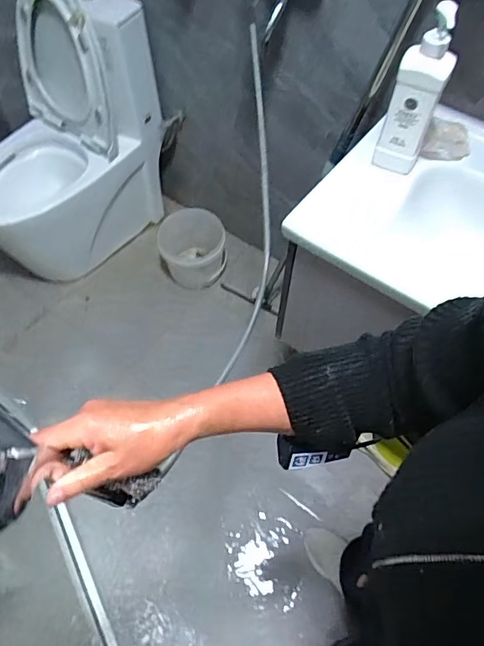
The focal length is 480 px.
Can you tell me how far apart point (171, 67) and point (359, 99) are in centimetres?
64.9

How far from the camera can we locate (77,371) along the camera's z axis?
1.63m

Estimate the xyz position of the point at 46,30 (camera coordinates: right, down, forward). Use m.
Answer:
(-0.545, -0.815, 1.337)

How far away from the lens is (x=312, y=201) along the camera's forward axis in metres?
0.94

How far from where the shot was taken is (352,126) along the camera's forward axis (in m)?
1.15

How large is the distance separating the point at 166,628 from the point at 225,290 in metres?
1.03

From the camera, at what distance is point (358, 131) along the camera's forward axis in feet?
3.80

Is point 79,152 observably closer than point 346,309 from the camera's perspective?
No

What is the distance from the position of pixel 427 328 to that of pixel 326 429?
12.4 cm

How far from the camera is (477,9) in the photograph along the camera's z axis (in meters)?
0.72

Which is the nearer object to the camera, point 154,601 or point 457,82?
point 457,82

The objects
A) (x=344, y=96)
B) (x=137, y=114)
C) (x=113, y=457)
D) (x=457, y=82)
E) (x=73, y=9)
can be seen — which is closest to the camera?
(x=113, y=457)

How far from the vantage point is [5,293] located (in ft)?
5.85

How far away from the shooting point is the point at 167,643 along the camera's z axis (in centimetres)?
119.5

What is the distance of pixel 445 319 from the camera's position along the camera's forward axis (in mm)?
391

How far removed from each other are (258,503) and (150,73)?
1.31 m

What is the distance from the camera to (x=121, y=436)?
39.2 cm

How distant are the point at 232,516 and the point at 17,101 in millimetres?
1633

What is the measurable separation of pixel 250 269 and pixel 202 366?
0.41 metres

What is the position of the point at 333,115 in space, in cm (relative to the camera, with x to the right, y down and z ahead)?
(22.7, -51.6, 119.8)

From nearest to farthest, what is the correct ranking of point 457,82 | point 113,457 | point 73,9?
point 113,457
point 457,82
point 73,9

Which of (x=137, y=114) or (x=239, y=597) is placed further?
(x=137, y=114)

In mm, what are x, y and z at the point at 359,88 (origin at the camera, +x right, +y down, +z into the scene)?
(273, -545, 1115)
